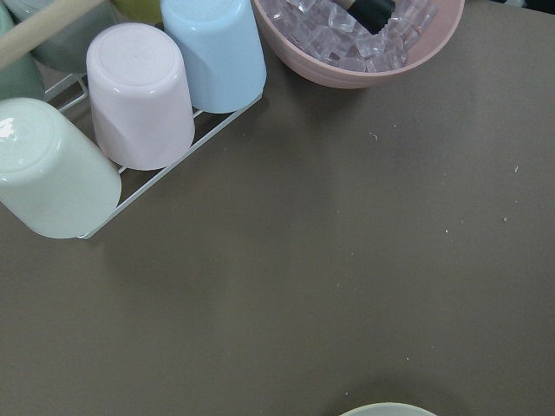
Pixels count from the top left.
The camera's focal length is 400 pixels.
Quick one: the point at 499,42 or the point at 223,194, which is farther out from the camera? Return JSON.
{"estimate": "point at 499,42"}

Relative to the camera, is the point at 545,37 nearer than the point at 433,17? Return JSON.
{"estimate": false}

What is the distance between the camera and the point at 284,100 (centimeters)? Return JSON.
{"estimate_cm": 42.5}

Work out how far the point at 513,260 is from the camera's viewpoint. Answer in centimeters. Return JSON.
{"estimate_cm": 43.3}

Tell me how far it is between the point at 389,186 and the point at 223,194. Answer in centimeters. Return JSON.
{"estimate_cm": 17.4}

